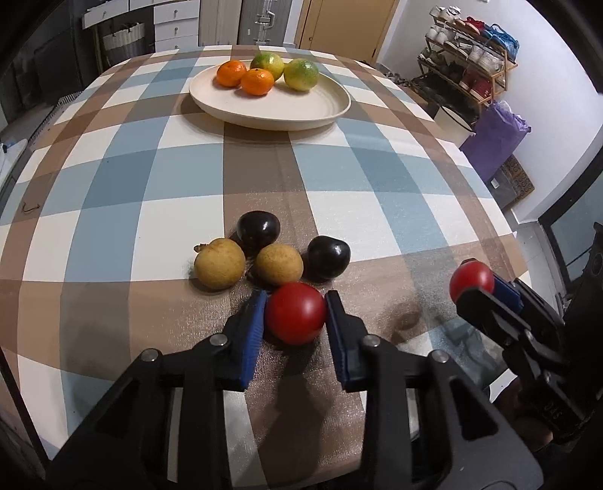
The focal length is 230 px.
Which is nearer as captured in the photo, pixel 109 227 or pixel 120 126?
pixel 109 227

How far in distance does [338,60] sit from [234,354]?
24.70 inches

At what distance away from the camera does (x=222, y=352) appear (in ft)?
0.242

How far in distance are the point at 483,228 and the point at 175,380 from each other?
331 millimetres

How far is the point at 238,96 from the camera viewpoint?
0.818 ft

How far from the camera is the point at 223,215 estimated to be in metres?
0.162

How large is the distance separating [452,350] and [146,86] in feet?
1.648

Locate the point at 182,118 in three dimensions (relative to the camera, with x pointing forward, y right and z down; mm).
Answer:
(216, -128, -134)

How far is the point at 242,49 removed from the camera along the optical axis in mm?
396

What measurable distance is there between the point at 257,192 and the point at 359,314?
0.117m

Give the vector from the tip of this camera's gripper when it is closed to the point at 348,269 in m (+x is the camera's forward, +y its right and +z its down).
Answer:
(0.027, 0.038, -0.012)

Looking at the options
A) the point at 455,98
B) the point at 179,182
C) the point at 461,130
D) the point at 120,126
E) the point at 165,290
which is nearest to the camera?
the point at 165,290

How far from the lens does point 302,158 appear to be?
0.210 m

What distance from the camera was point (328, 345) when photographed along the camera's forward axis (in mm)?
128

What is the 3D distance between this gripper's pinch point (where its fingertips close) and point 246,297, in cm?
2.9

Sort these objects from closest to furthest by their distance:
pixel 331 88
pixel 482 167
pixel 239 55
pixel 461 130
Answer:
pixel 331 88, pixel 239 55, pixel 461 130, pixel 482 167

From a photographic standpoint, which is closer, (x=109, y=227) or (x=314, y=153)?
(x=109, y=227)

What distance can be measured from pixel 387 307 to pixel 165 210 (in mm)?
176

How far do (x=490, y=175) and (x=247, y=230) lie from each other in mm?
1565

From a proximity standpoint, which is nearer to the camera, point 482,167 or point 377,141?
point 377,141

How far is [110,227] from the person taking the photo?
13.6cm

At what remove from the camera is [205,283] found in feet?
0.390

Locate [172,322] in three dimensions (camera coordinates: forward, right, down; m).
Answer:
(0.117, -0.072, 0.051)

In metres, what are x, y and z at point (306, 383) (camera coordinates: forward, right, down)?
(0.113, 0.007, 0.084)

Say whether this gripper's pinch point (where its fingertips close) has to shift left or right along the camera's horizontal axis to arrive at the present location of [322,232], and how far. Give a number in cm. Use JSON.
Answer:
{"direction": "right", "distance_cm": 2.0}

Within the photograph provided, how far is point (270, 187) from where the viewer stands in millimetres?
183

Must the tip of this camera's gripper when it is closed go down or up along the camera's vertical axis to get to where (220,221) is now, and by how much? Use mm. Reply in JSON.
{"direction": "up", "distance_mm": 45}
